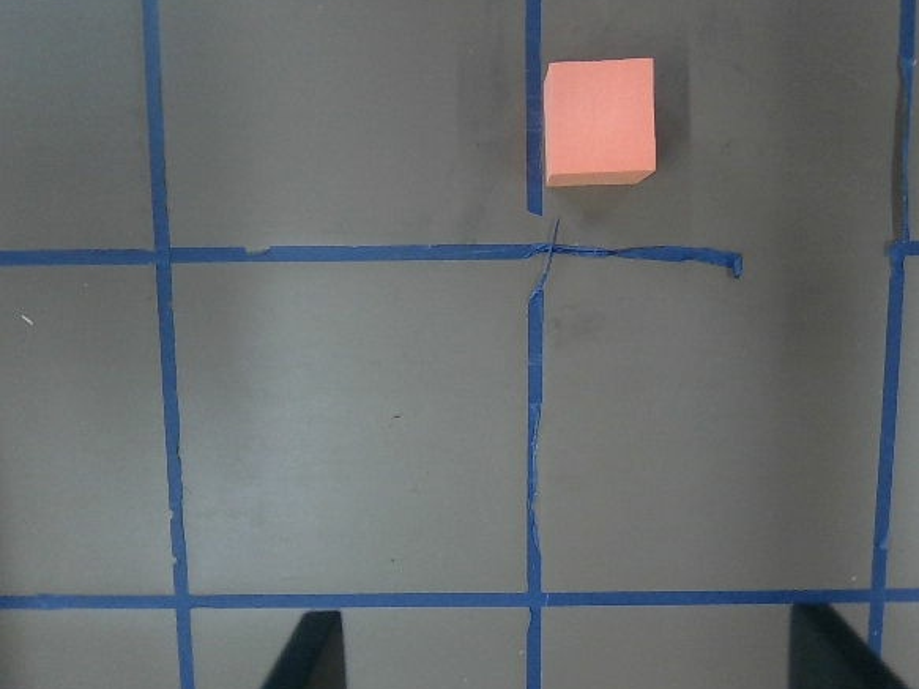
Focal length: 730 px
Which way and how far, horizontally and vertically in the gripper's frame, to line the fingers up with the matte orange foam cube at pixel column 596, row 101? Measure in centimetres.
3.5 centimetres right, 17.5 centimetres up
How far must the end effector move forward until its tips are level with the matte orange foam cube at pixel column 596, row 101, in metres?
around 0.267 metres
